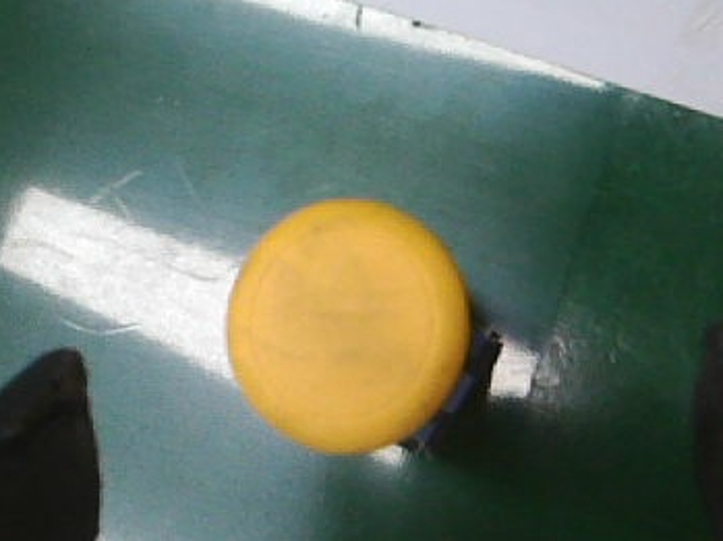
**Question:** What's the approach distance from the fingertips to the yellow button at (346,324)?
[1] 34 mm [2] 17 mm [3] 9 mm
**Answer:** 1

